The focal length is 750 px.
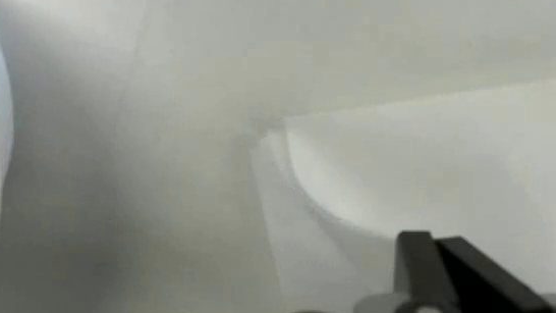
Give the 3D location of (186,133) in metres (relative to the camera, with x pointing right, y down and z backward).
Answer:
(-0.027, -0.007, -0.220)

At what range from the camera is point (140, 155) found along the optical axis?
0.740 ft

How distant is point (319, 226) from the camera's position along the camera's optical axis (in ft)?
0.712

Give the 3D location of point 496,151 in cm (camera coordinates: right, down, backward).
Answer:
(5.9, -0.1, -20.0)

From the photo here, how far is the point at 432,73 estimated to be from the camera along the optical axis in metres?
0.200

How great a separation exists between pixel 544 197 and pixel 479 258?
60 millimetres

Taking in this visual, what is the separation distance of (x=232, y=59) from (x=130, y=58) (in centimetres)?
3.0

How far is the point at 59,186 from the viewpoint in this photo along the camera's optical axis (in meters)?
0.234

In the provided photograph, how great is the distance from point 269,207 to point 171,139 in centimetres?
3.5

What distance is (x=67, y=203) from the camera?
0.770ft

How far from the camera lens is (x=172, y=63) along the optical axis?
0.216 meters

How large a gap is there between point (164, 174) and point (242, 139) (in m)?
0.027

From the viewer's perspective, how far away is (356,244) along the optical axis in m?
0.215

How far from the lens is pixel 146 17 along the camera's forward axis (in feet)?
0.704

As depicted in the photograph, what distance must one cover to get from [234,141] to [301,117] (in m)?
0.021

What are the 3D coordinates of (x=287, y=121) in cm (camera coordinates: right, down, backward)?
(0.3, -1.0, -21.2)

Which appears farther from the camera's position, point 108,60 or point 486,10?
point 108,60

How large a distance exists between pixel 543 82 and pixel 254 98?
0.257ft

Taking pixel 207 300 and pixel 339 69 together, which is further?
pixel 207 300

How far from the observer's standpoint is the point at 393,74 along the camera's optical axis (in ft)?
0.665

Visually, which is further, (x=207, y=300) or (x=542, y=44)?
(x=207, y=300)
